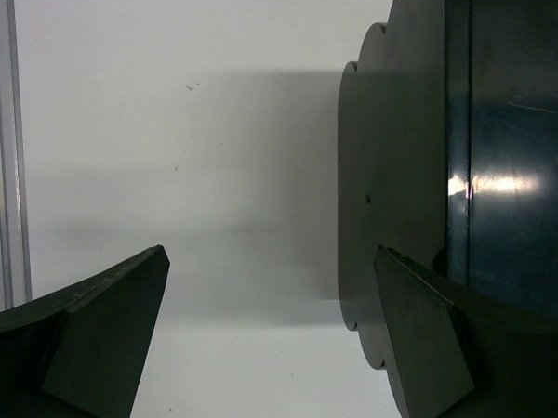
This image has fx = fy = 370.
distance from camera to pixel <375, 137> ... 191 millimetres
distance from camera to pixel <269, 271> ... 305 millimetres
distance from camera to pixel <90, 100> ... 295 millimetres
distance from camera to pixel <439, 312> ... 90 millimetres
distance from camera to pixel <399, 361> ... 122 millimetres
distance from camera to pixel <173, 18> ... 294 millimetres
